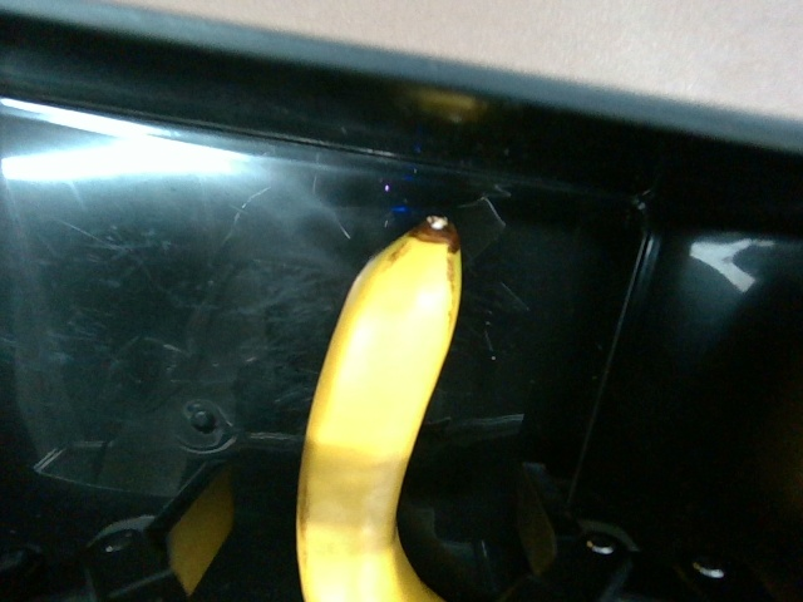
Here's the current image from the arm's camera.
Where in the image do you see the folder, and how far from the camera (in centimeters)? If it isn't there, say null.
null

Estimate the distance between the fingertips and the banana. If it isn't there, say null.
3.3 cm

